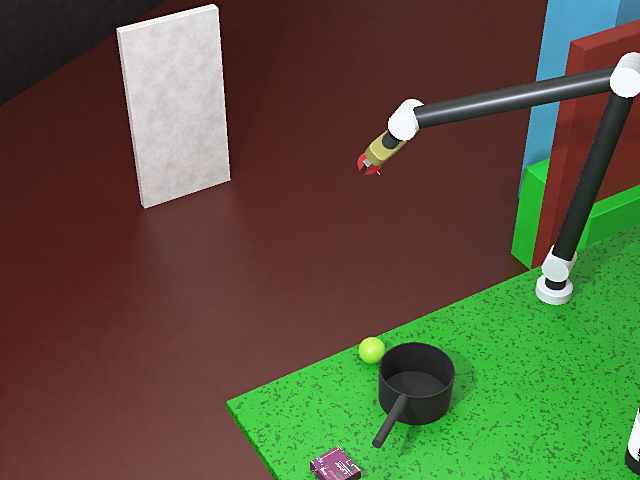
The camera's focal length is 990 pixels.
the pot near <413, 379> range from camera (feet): 8
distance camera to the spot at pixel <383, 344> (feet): 8
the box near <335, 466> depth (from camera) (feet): 7
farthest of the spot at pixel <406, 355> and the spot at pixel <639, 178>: spot at pixel <639, 178>
